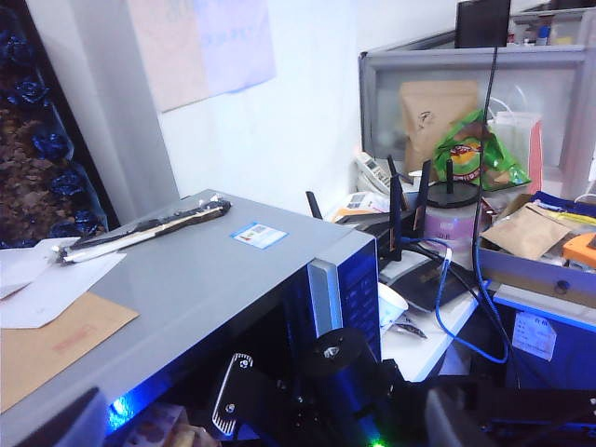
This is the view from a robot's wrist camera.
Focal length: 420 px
The brown envelope @ (35, 354) closer than 700 mm to the fingertips? Answer yes or no. Yes
